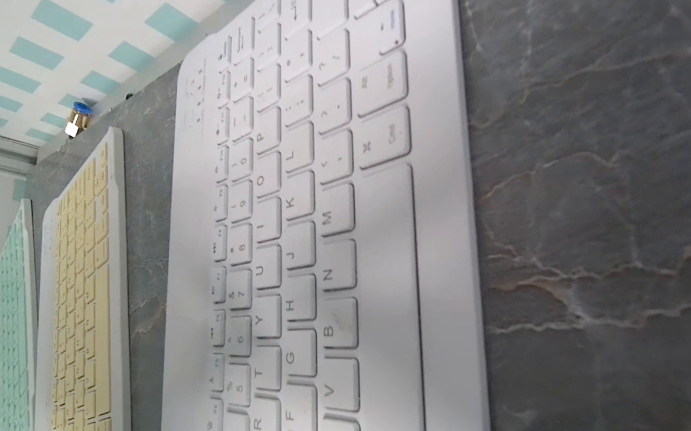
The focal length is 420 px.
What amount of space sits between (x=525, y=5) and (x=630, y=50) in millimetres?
30

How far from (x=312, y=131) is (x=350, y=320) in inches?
2.64

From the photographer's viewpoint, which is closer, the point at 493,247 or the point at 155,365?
the point at 493,247

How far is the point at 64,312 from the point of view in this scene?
0.294 metres

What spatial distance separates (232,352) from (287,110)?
0.094 m

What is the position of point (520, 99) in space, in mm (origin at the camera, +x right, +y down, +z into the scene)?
(45, -27, 116)

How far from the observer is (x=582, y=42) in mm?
109

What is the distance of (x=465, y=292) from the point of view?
0.370 feet

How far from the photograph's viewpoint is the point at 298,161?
0.160m

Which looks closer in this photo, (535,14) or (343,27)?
(535,14)

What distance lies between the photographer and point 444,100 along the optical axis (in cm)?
12.6

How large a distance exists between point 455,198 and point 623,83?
1.70 inches

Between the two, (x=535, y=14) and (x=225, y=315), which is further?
(x=225, y=315)

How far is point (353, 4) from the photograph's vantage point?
15.9cm

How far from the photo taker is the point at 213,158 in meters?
0.201

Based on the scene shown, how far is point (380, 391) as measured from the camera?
12.0 cm

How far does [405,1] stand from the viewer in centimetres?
14.2

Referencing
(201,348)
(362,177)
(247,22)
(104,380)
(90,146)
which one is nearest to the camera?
(362,177)

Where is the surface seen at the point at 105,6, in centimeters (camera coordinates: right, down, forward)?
(-15.3, -12.3, 27.2)

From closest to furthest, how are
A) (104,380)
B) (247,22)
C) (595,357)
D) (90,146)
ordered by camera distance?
(595,357), (247,22), (104,380), (90,146)

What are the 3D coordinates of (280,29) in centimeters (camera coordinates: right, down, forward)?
(-2.8, -7.2, 18.5)

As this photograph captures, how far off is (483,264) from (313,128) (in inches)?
3.10

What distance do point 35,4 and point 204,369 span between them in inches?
10.00
